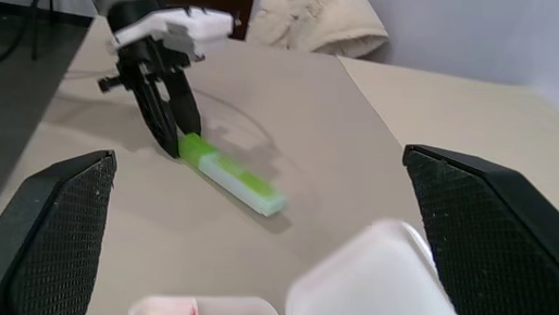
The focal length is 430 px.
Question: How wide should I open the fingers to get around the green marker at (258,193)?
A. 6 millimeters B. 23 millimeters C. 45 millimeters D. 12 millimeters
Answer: B

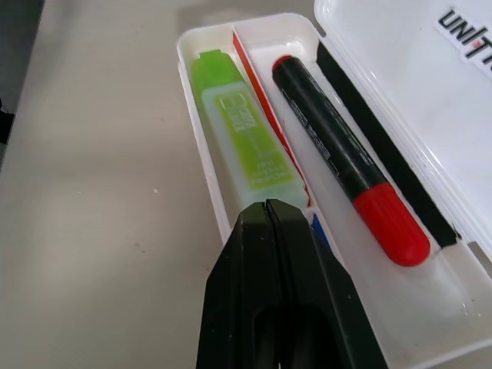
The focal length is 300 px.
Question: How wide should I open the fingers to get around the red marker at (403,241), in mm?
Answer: 18 millimeters

